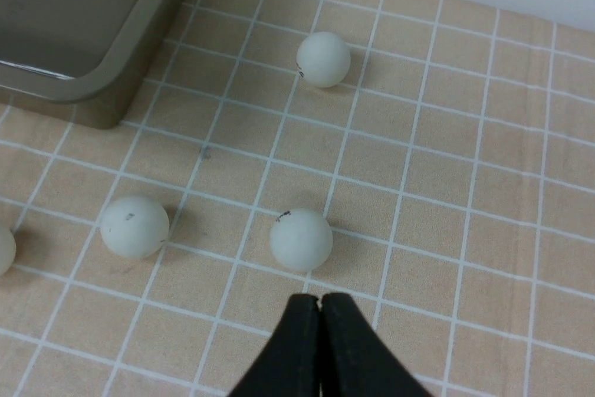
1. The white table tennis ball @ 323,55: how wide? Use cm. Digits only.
3.9
